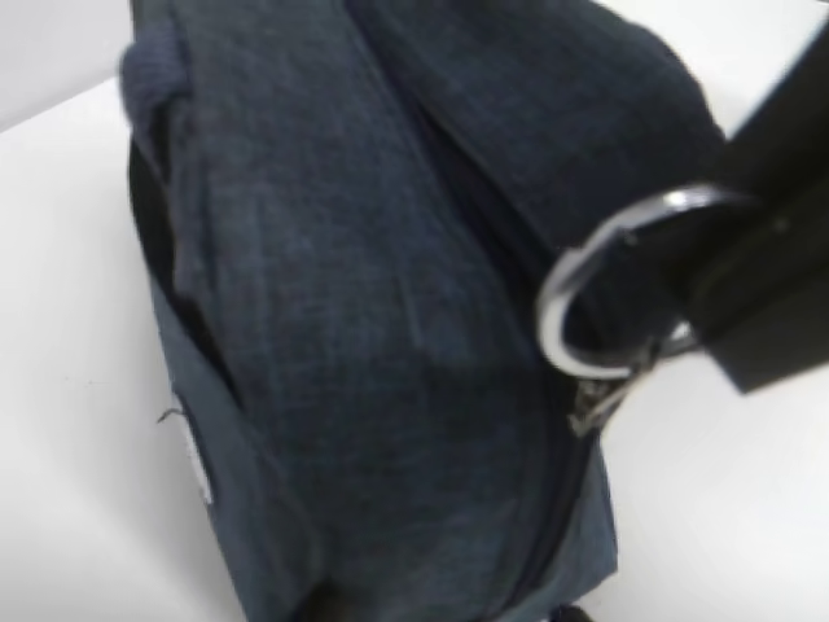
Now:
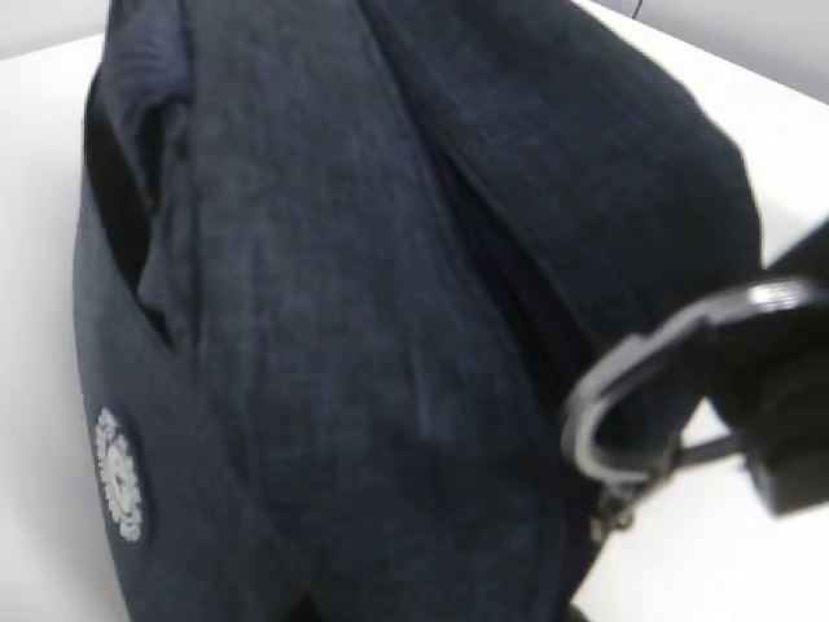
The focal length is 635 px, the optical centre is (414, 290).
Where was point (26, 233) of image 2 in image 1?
[104, 252]
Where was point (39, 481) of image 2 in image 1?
[147, 466]
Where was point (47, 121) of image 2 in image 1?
[106, 147]
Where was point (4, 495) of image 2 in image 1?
[119, 481]
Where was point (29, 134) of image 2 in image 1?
[93, 161]
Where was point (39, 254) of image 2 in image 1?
[118, 269]
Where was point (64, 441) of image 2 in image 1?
[163, 429]
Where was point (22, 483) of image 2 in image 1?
[133, 470]
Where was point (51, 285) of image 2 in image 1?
[132, 295]
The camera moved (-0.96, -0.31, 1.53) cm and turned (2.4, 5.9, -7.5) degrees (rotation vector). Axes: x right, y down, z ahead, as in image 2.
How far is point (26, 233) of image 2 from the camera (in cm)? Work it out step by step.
In image 1: (104, 252)
Lens distortion: small
Without the rotation = (104, 252) rotated by (-2.4, -5.9, 7.5) degrees = (26, 230)
Shift in y = 230 − 233 = -3 px, too small to triangulate
Estimated depth ≈ 32.9 cm
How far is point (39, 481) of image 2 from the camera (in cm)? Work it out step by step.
In image 1: (147, 466)
Lens distortion: small
Without the rotation = (147, 466) rotated by (-2.4, -5.9, 7.5) degrees = (38, 462)
Shift in y = 462 − 481 = -19 px
Pixels from centre = 462 − 290 = 172 px
Depth = (focal length × move down − pixels from centre × move ahead) ÷ shift = (635 × (-0.31) − 172 × 1.53) ÷ (-19) = (-196.85 − 263.16) ÷ (-19) = -460.01 ÷ (-19) = 24.2 cm
